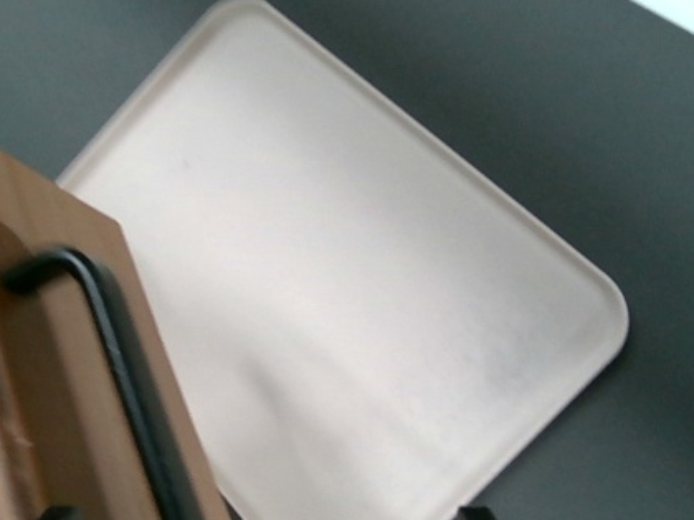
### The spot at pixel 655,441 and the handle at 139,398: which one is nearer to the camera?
the handle at 139,398

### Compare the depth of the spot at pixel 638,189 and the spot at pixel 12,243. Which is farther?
the spot at pixel 638,189

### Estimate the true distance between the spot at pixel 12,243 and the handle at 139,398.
approx. 8.6 cm

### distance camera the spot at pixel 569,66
approx. 44.1 cm

